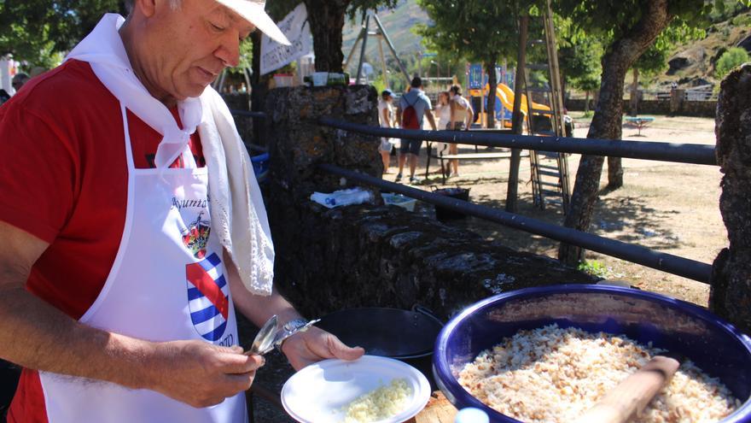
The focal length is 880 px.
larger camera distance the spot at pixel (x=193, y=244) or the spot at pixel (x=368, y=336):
the spot at pixel (x=368, y=336)
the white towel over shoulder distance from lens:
1.72m
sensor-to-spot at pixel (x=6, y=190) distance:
1.29m
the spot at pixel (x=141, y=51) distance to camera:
1.51m
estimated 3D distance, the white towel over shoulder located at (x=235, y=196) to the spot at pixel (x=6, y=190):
0.50m
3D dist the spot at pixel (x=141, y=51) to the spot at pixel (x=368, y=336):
0.82m
